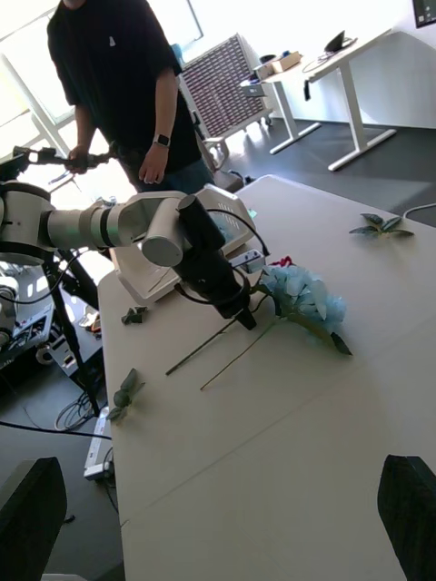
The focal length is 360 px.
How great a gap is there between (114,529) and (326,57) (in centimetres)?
308.8

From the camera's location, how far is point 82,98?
1361 millimetres

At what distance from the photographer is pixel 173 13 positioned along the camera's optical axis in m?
3.968

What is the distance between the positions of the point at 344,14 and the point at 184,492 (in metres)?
3.281

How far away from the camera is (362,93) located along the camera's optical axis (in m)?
2.891

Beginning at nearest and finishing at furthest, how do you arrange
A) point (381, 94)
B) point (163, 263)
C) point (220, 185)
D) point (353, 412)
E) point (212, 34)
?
point (353, 412) → point (163, 263) → point (220, 185) → point (381, 94) → point (212, 34)

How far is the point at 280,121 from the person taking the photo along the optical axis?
4473mm

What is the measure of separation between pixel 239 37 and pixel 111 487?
4.658 metres

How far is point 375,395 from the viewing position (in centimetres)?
48.5

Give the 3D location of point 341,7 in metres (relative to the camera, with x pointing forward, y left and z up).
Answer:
(2.587, -0.934, 2.084)

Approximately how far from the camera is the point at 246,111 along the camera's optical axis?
14.938 feet

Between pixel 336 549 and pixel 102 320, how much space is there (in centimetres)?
81.0

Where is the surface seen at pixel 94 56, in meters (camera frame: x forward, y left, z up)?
(1.222, 0.411, 0.815)

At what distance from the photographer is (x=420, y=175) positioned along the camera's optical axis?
2.197 meters

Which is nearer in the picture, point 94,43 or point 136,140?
point 94,43

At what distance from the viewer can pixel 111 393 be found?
75.2 cm

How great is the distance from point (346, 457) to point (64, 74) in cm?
153.5

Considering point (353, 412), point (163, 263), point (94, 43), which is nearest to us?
point (353, 412)

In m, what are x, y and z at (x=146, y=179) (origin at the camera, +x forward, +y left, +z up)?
(1.315, 0.246, 0.416)

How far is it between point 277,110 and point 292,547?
15.973 feet

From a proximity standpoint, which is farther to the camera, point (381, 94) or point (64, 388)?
point (381, 94)

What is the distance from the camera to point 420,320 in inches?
21.35

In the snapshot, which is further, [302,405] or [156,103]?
[156,103]
